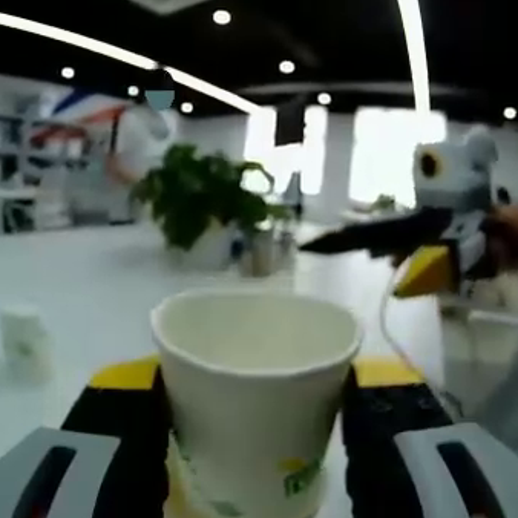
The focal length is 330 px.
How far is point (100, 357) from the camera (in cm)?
34.1
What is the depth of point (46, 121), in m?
4.433
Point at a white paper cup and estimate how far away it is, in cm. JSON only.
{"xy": [255, 360], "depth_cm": 12.5}
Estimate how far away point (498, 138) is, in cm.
408.1
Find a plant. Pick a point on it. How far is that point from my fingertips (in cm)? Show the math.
Where the fingertips would meet: pixel (240, 346), depth ≈ 12.4 cm
Plant: pixel (193, 192), depth ≈ 70.2 cm
Ahead = object depth - fingertip depth = 70.2 - 12.4 = 57.8 cm
Right of the fingertips ≈ -11.2 cm
Down from the fingertips ≈ -11.3 cm
Straight-line distance = √(ahead² + right² + down²) = √(57.8² + (-11.2)² + (-11.3)²) = 59.9 cm
